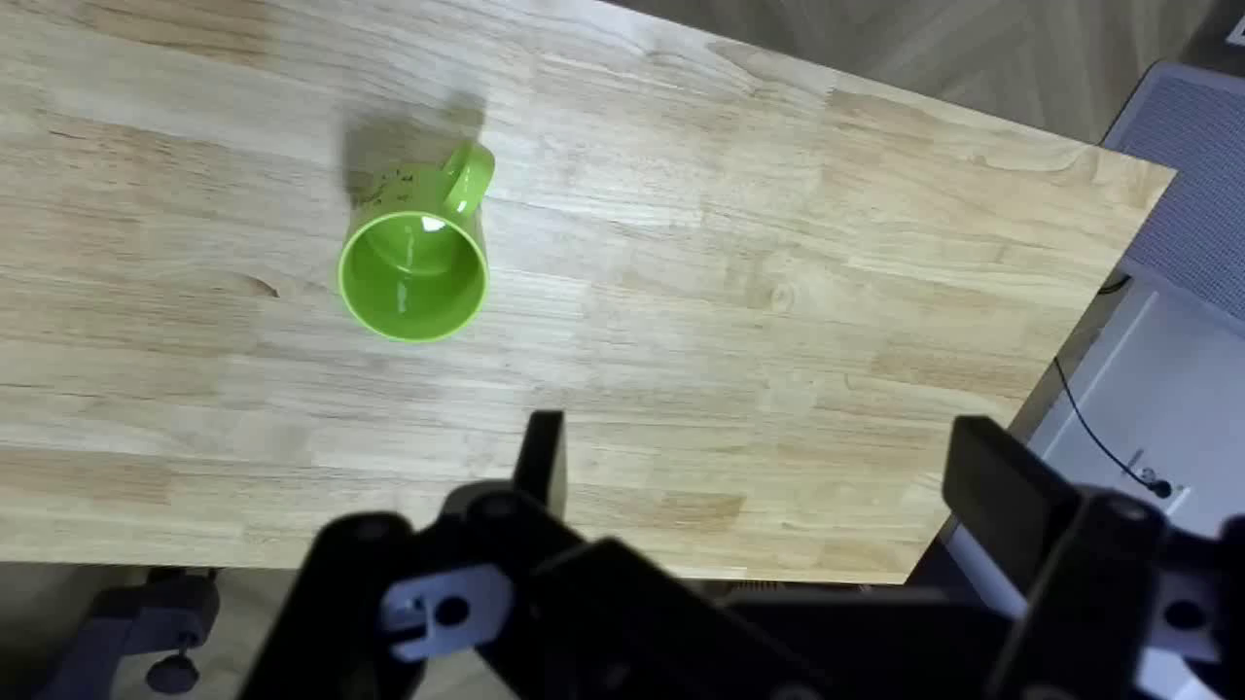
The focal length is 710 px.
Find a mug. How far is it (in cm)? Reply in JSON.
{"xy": [412, 265], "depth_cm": 49.6}
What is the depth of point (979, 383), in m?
0.700
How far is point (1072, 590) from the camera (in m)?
0.089
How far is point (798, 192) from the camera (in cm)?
54.7
